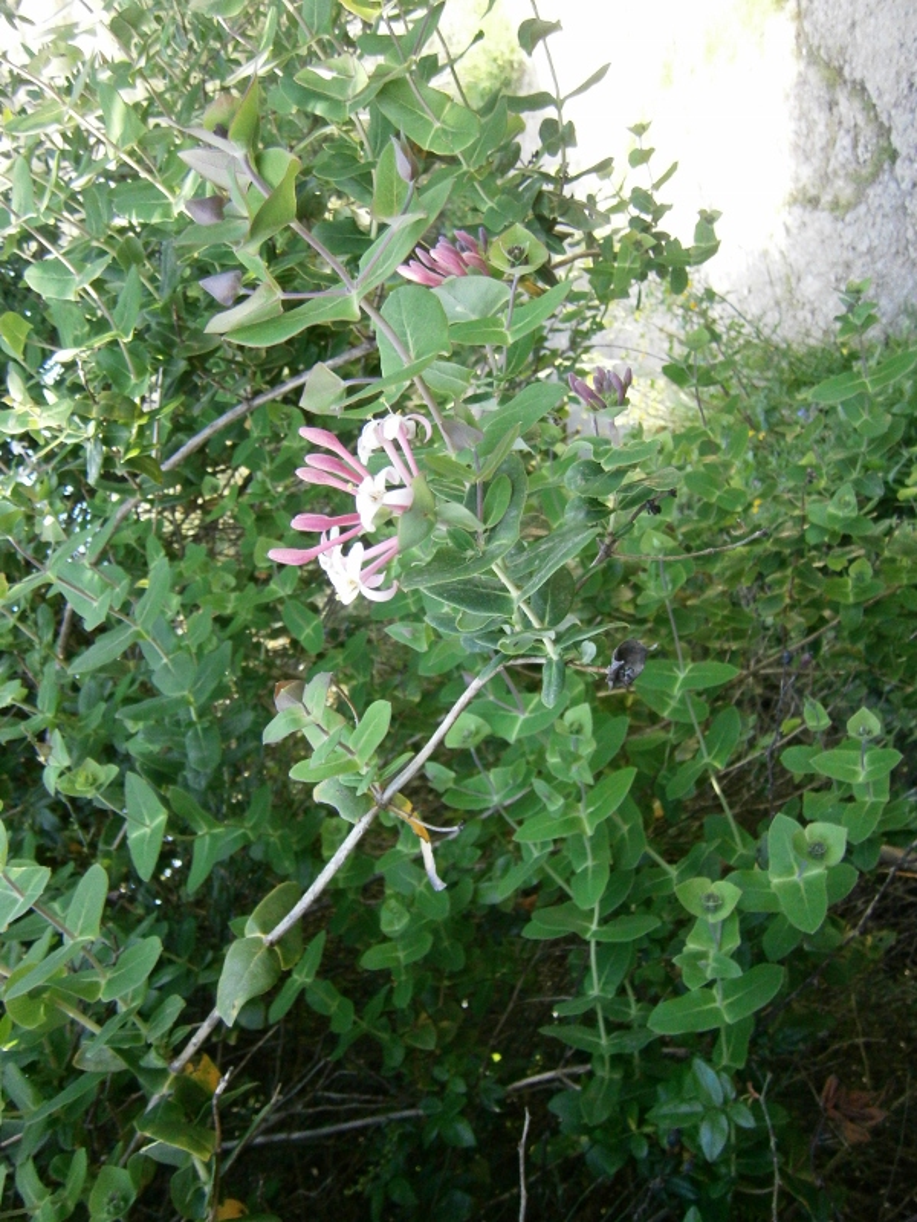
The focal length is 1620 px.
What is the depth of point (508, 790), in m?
0.675
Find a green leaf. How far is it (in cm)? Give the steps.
Position in the image: (295, 321)
Endpoints: (207, 329), (356, 303)
Apparent size = sqrt((356 - 207)^2 + (329 - 303)^2) = 151 px
Real size: about 4.3 cm
Depth = focal length * real size / apparent size = 1620 * 4.3 / 151 = 46.1 cm
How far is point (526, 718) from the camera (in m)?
0.647
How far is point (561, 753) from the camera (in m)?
0.632
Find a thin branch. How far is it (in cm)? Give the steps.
Position in the image: (349, 845)
Endpoints: (171, 1071), (502, 659)
Apparent size = sqrt((502 - 171)^2 + (1071 - 659)^2) = 528 px
Real size: about 17.3 cm
Depth = focal length * real size / apparent size = 1620 * 17.3 / 528 = 53.1 cm
